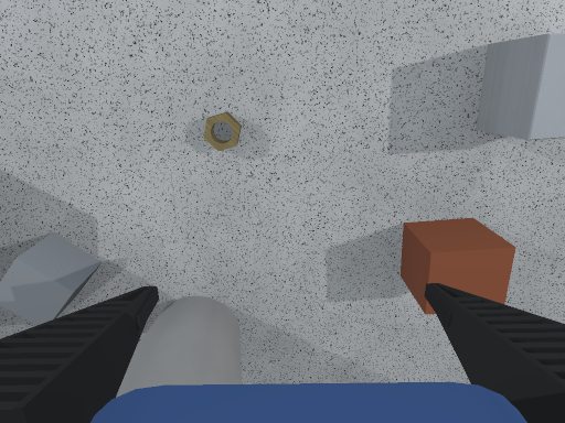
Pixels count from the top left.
the nut at pixel 212,136 depth value = 0.197 meters.
farther from viewpoint the cube at pixel 524,88 vs the block at pixel 456,259 = The block.
the cup at pixel 188,347 range from camera = 0.190 meters.
distance from camera to point 289,142 = 0.207 meters.
sensor-to-point 447,96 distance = 0.200 meters.
shallower of point 429,127 and point 417,328 = Point 429,127.
